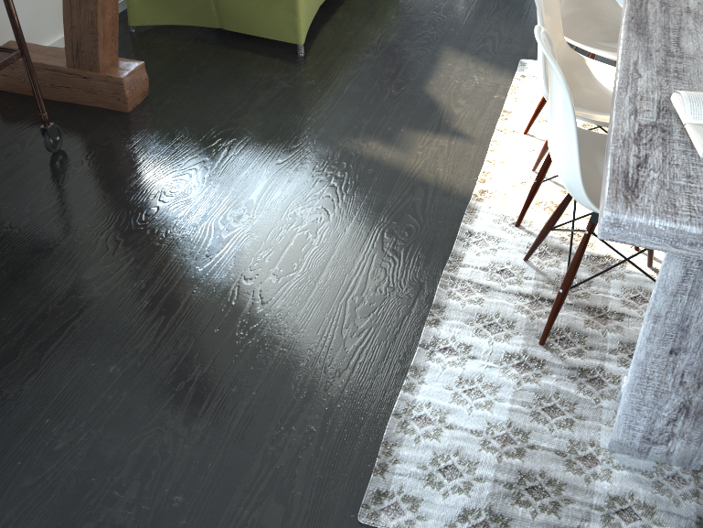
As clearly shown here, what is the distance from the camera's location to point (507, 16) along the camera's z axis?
14.0ft

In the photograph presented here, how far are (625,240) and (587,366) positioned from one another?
0.87m

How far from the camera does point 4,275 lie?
242 cm

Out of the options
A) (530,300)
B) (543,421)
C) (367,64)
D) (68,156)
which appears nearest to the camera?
(543,421)

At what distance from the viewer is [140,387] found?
207 cm

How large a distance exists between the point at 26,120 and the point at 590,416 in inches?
94.8

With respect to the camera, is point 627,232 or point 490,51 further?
point 490,51

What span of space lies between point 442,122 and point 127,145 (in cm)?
123

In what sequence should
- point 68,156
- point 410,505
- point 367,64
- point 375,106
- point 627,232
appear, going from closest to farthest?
point 627,232 → point 410,505 → point 68,156 → point 375,106 → point 367,64

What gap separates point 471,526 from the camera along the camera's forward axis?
1737 mm

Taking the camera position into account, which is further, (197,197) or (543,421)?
(197,197)

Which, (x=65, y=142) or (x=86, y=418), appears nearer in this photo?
(x=86, y=418)

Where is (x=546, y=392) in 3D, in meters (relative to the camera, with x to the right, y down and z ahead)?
(0.50, 0.33, 2.06)

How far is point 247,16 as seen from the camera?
379 cm

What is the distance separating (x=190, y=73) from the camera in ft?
11.8

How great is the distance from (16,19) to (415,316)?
1.63m

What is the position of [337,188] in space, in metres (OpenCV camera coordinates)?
(-0.05, -0.26, 2.84)

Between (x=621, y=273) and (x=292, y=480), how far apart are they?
1.24 metres

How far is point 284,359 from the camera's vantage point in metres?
2.16

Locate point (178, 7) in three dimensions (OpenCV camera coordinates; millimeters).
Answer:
(-823, -1222, 3882)

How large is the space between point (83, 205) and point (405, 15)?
222cm

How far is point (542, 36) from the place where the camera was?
191cm

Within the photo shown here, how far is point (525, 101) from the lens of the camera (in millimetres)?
3417
